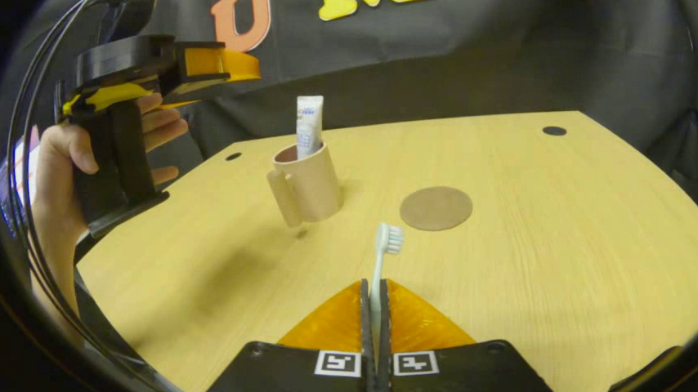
(1) Which object has the greater depth, the white toothpaste tube seen at <308, 125> or the wooden desktop seen at <548, 249>?
Solution: The white toothpaste tube
(2) I need to know if the round brown coaster seen at <436, 207> is closer than 17 cm to the camera.
Solution: No
(3) What's the length of the vector from the white toothpaste tube seen at <308, 125> to pixel <513, 108>? In cm, please.
Solution: 54.1 cm
